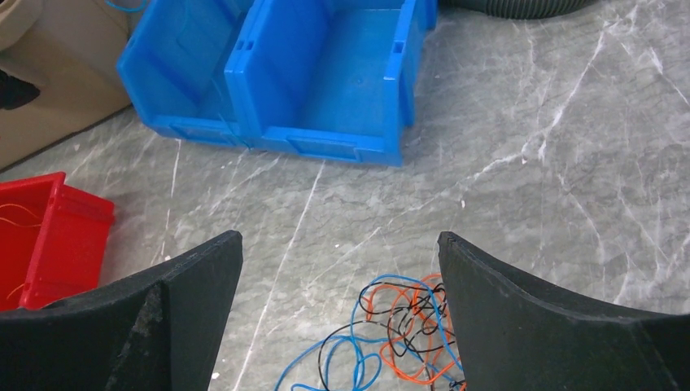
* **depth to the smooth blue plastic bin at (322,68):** 44.0 centimeters
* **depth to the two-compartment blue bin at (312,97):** 42.8 centimeters
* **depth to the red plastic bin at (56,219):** 36.9 centimeters
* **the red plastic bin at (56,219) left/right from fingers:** 30.6 centimeters to the left
